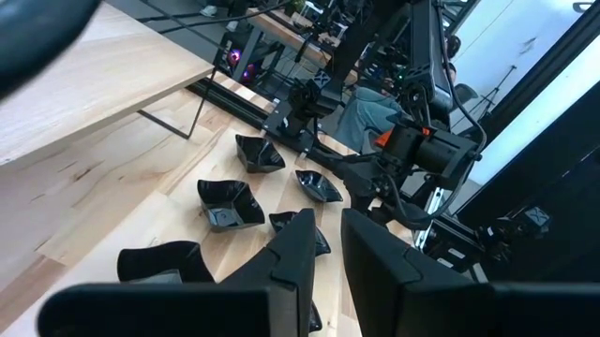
In this image, the depth of the surface at column 369, row 110 is roughly 2348 mm.
Taking depth into account, the surface at column 369, row 110 and the surface at column 63, row 222 are 2226 mm apart.
The Euclidean distance from the surface at column 165, row 145 to the surface at column 185, row 233 measures 187 mm.
The segment joining the surface at column 69, row 220 and the surface at column 433, row 205 has a length of 676 mm.
Measured from the camera, the farther of the surface at column 185, row 233 and the surface at column 25, row 227 is the surface at column 185, row 233.
The distance from the camera to the surface at column 433, row 205 is 704 mm.
Between the surface at column 165, row 145 and the surface at column 63, row 222, the more distant from the lens is the surface at column 165, row 145.
